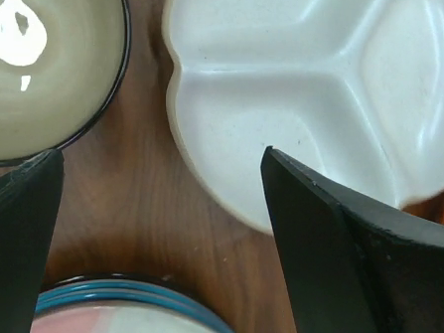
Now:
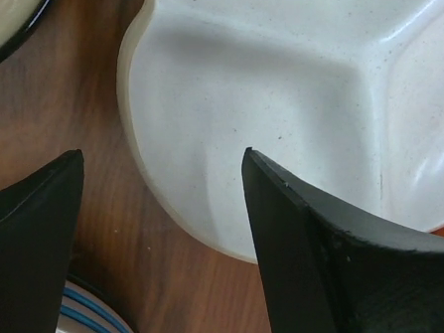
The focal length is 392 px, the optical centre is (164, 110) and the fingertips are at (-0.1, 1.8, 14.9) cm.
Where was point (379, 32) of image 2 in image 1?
[339, 45]
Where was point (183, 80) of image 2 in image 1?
[214, 114]
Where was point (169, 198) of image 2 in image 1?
[230, 203]
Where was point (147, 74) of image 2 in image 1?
[188, 115]
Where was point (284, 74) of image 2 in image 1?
[283, 92]
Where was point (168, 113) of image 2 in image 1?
[210, 139]
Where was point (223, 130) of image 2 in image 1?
[254, 145]
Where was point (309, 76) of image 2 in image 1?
[301, 89]
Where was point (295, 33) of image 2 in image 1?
[279, 61]
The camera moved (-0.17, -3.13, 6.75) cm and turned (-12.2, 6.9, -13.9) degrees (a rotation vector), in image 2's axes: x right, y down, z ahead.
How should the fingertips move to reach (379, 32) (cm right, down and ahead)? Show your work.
Same point in image 1: (339, 45)
Lens distortion: small
With the camera's turn undone = (339, 45) rotated by (12.2, -6.9, 13.9) degrees = (312, 1)
Disparity in x = 312 - 379 = -67 px
Pixels from centre = 312 - 164 = 148 px
Depth = (focal length × move right - pixels from centre × move ahead) / disparity = (392 × (-0.17) - 148 × 6.75) / (-67) = (-66.64 - 999) / (-67) = -1065.64 / (-67) = 15.9 cm
Right of the camera = (x - centre x) × depth / focal length = (379 - 164) × 15.9 / 392 = 8.7 cm
Down from the camera = (y - centre y) × depth / focal length = (32 - 110) × 15.9 / 392 = -3.2 cm
From the fingertips = (right, down, depth) - fingertips = (8.7, -3.2, 15.9) - (-0.1, 1.8, 14.9) = (8.8, -5.0, 1.0) cm
Would closing now pinch that exact spot? no
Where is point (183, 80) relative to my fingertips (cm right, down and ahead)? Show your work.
Same point in image 1: (214, 114)
Lens distortion: small
With the camera's turn undone = (214, 114) rotated by (12.2, -6.9, 13.9) degrees = (175, 37)
Disparity in y = 37 - 80 = -43 px
Pixels from centre = 37 - 110 = -73 px
Depth = (focal length × move down - pixels from centre × move ahead) / disparity = (392 × (-3.13) - (-73) × 6.75) / (-43) = (-1226.96 - (-492.75)) / (-43) = -734.21 / (-43) = 17.1 cm
Right of the camera = (x - centre x) × depth / focal length = (183 - 164) × 17.1 / 392 = 0.8 cm
Down from the camera = (y - centre y) × depth / focal length = (80 - 110) × 17.1 / 392 = -1.3 cm
From the fingertips = (right, down, depth) - fingertips = (0.8, -1.3, 17.1) - (-0.1, 1.8, 14.9) = (0.9, -3.1, 2.2) cm
Would closing now pinch that exact spot? no
